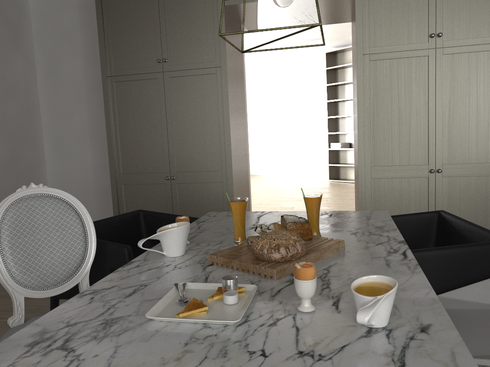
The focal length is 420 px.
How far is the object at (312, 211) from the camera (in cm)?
150.4
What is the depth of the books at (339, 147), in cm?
797.3
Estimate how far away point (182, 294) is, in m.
1.016
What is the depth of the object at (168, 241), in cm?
137.6
